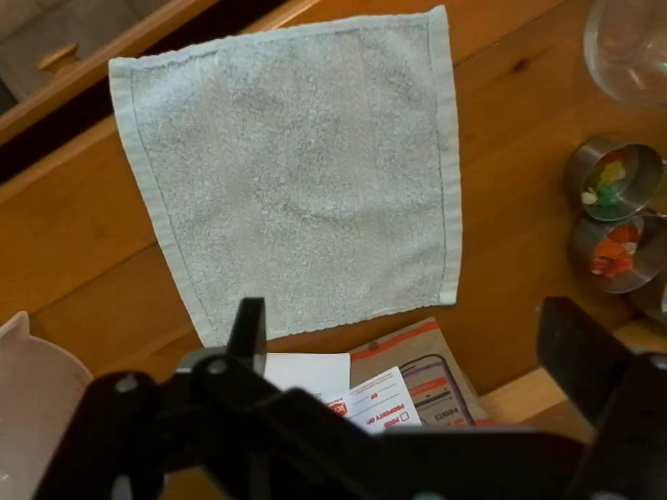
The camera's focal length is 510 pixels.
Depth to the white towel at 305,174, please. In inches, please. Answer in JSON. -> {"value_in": 14.6}
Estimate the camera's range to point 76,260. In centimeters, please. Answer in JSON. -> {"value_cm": 37.3}
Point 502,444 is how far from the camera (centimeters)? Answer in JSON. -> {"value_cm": 9.4}
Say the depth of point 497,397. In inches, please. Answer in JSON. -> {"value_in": 19.1}
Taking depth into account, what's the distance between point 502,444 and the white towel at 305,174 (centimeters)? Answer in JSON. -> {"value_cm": 29.6}
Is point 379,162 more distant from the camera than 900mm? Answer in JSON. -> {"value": false}
